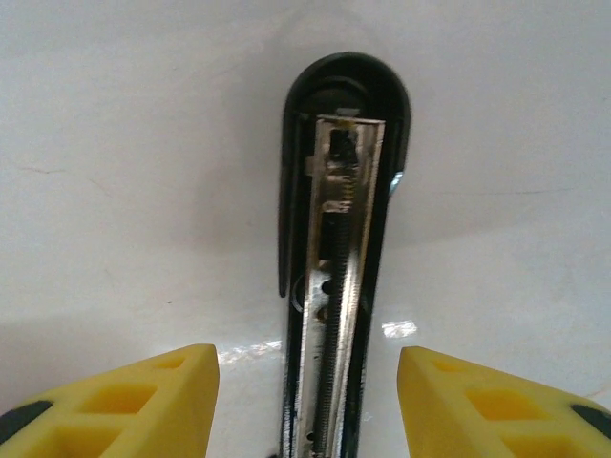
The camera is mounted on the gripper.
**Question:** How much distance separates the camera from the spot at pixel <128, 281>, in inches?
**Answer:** That's 4.6 inches.

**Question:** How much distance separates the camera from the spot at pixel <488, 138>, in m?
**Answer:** Looks like 0.104 metres.

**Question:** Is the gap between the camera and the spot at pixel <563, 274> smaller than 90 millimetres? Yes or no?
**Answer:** no

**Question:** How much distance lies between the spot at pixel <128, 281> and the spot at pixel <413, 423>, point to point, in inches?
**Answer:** Just about 3.5 inches.

